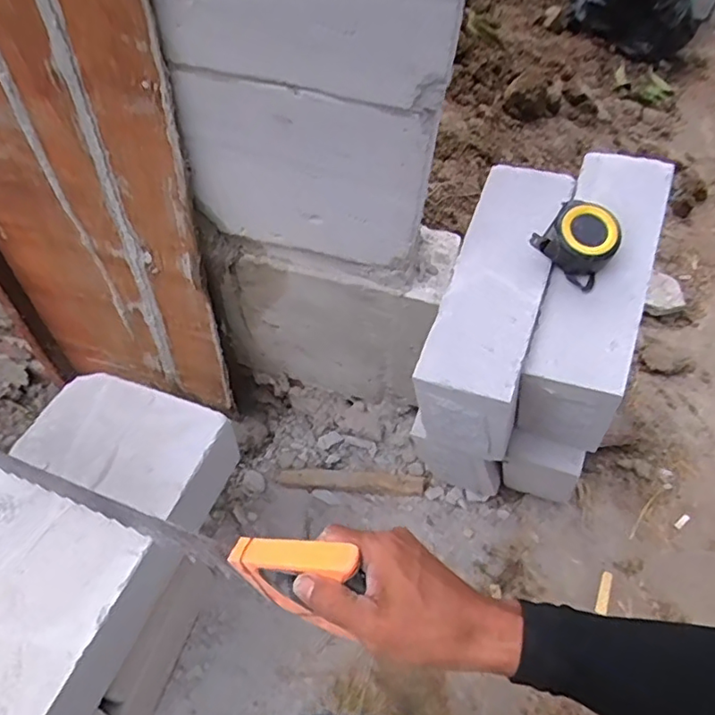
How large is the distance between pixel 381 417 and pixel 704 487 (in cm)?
49.0

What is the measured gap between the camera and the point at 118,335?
0.806m

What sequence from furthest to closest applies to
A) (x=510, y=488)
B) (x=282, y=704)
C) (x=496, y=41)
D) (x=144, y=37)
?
(x=496, y=41), (x=510, y=488), (x=282, y=704), (x=144, y=37)

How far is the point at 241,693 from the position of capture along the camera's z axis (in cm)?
75.0

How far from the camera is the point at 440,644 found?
0.367 metres

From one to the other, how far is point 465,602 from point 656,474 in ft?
2.066

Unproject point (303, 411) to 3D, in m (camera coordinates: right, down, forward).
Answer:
(-0.086, 0.085, 0.940)

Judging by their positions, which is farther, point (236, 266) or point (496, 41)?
point (496, 41)

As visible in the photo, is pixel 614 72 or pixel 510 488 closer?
pixel 510 488

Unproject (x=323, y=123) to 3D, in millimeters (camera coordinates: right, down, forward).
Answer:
(-30, -203, 506)

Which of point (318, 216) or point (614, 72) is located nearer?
point (318, 216)

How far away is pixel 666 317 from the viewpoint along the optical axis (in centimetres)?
102.1

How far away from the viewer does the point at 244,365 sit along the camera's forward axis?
91.1 centimetres

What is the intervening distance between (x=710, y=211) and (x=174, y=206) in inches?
42.83

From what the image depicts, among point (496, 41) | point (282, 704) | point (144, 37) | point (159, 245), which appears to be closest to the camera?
point (144, 37)

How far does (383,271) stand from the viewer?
635 mm

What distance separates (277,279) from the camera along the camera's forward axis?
26.22 inches

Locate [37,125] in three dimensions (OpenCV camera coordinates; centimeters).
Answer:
(-29.9, -21.7, 55.1)

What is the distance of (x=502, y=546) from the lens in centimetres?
83.3

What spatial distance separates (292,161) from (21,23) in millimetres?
238

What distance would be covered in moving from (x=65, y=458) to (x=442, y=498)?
1.700 feet

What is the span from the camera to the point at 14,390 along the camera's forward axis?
1.003m

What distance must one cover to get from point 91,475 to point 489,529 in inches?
21.22
